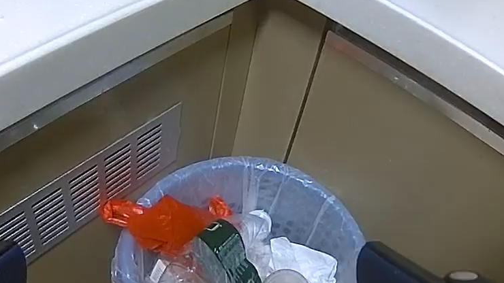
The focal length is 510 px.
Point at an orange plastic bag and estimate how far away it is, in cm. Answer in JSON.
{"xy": [165, 227], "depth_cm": 46.6}
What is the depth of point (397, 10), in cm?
37.4
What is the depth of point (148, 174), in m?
0.515
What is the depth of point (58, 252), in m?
0.461
